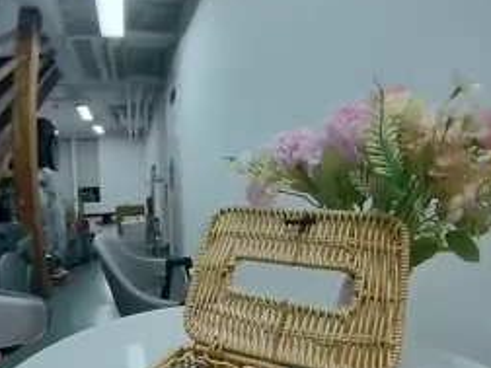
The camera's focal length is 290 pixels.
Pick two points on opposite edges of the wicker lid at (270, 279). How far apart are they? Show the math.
True size ≈ 17.9 cm
Opposite edges: (195, 265), (404, 304)
Apparent size = sqrt((404 - 195)^2 + (304 - 265)^2) = 213 px
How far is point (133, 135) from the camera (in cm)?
381.8
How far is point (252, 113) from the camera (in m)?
1.085
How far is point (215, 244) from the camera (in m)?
0.274
